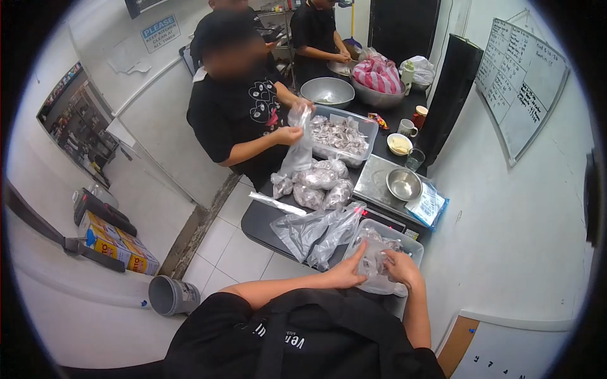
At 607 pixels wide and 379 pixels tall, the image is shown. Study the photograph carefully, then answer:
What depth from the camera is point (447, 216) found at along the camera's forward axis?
1.947 feet

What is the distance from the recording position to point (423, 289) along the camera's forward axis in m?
0.333

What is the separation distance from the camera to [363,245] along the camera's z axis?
1.510 feet

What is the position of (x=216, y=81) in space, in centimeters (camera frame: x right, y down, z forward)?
(-28.3, -38.2, 50.6)

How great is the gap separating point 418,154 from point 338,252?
0.611 meters

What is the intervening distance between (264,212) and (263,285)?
463 mm

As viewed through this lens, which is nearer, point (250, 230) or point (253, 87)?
point (253, 87)

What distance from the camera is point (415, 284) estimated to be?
1.115 feet

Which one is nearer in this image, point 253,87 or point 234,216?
point 253,87

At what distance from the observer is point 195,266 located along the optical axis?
1.482 metres

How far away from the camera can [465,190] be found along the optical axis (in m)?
0.511

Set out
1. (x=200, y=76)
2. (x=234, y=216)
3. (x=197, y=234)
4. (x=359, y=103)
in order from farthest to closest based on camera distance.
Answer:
(x=234, y=216) → (x=197, y=234) → (x=359, y=103) → (x=200, y=76)

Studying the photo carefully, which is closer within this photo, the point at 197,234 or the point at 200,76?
the point at 200,76

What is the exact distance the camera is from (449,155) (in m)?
0.701

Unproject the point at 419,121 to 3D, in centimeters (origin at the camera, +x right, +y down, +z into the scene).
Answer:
(70.8, -46.8, 95.8)

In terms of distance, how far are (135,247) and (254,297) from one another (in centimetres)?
162.6

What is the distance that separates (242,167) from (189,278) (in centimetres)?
124.0

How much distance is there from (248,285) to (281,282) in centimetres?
7.4

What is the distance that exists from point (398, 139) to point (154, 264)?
2.098 m

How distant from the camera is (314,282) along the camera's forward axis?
387 mm

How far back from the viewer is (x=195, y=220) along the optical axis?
1.530 metres

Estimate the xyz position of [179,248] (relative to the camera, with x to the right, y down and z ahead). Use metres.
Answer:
(-1.078, 0.443, 1.418)

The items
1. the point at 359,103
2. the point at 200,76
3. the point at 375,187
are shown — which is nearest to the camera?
the point at 200,76
